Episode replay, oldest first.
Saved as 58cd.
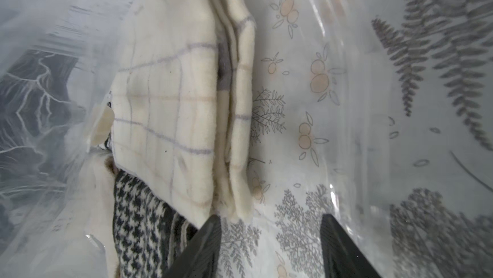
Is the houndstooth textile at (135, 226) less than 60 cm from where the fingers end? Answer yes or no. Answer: yes
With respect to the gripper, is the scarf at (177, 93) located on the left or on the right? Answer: left
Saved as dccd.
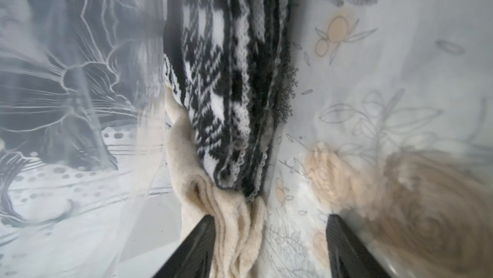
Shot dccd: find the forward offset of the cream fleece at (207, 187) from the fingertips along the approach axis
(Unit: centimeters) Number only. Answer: 4
